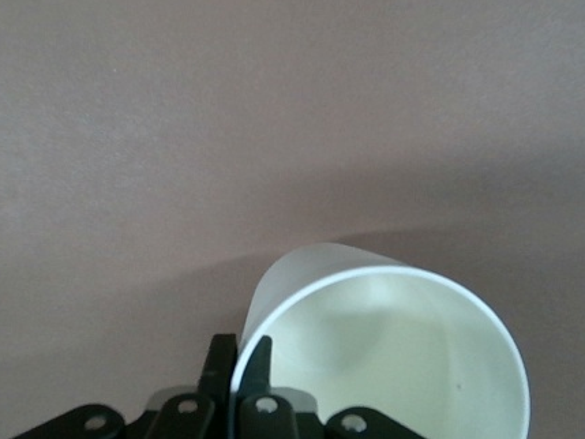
Operator: How far away does the spot at pixel (248, 82) sit from the point where this was shot?
Robot: I'd estimate 23.9 centimeters.
Operator: Does the spot at pixel (494, 96) or the spot at pixel (161, 413) sit farther from the camera?
Robot: The spot at pixel (494, 96) is the more distant one.
Operator: The spot at pixel (472, 30) is how far from the camera?
Robot: Maybe 24.1 centimeters.
Operator: How far would I have to move to get from the spot at pixel (27, 104) to the spot at pixel (494, 96) in a straight line?
Robot: approx 21.6 centimeters
Operator: Measure the straight-line distance from the spot at pixel (38, 256) to the spot at pixel (248, 82).
Robot: I get 12.7 centimeters.
Operator: camera to the spot at pixel (27, 104) distance pls
Robot: Close to 23.6 centimeters.
